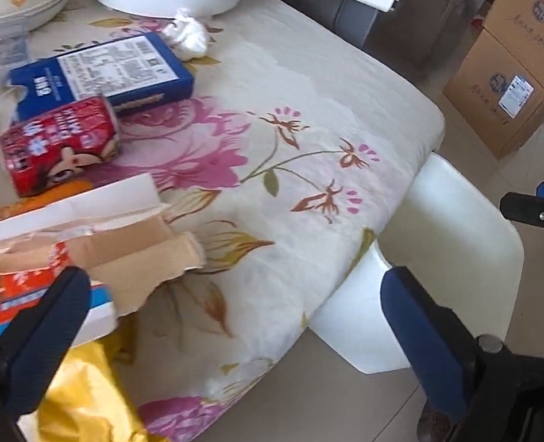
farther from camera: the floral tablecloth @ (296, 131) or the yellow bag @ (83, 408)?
floral tablecloth
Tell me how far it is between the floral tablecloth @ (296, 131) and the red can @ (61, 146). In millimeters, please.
207
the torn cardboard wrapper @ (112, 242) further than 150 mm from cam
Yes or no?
yes
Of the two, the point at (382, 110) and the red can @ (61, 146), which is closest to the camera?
red can @ (61, 146)
